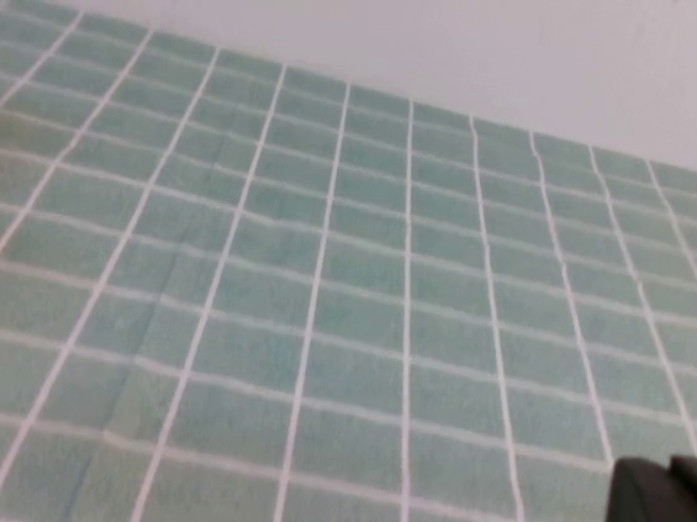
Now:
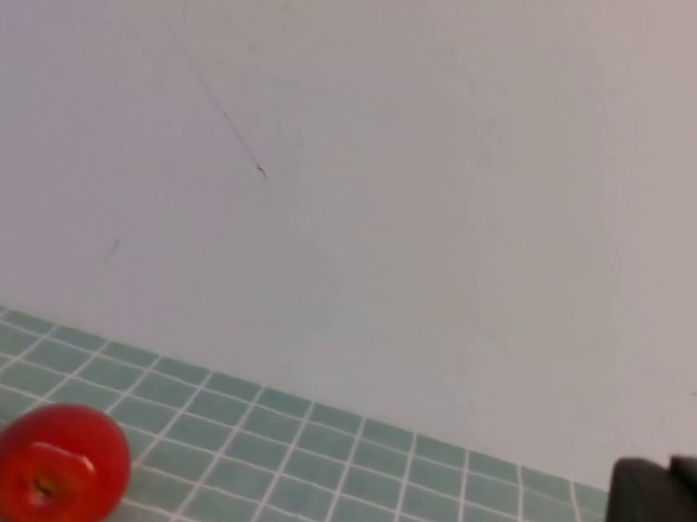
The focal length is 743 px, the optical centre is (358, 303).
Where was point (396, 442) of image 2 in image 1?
[326, 92]
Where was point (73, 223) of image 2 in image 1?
out of view
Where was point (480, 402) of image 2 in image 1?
[425, 39]
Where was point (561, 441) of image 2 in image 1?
[518, 83]
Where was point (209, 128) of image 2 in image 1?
out of view
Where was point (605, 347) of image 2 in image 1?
out of view
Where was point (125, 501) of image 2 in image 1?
out of view
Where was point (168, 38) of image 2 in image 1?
out of view
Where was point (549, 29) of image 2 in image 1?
out of view
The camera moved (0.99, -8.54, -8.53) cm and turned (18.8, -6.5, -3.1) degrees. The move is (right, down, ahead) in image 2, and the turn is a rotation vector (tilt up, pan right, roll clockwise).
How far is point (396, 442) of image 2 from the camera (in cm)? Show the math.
In image 1: (326, 92)
Lens distortion: small
Corrected for the turn = (326, 92) rotated by (-18.8, 6.5, 3.1) degrees = (415, 342)
Shift in y = 342 - 442 = -100 px
Pixels from centre = 342 - 303 = 39 px
Depth = (focal length * move down - pixels from centre * move ahead) / shift = (743 * (-8.54) - 39 * (-8.53)) / (-100) = (-6345.22 - (-332.67)) / (-100) = -6012.55 / (-100) = 60.1 cm
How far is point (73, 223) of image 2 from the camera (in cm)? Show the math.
In image 1: out of view, so can't triangulate
Depth ≈ 60.9 cm
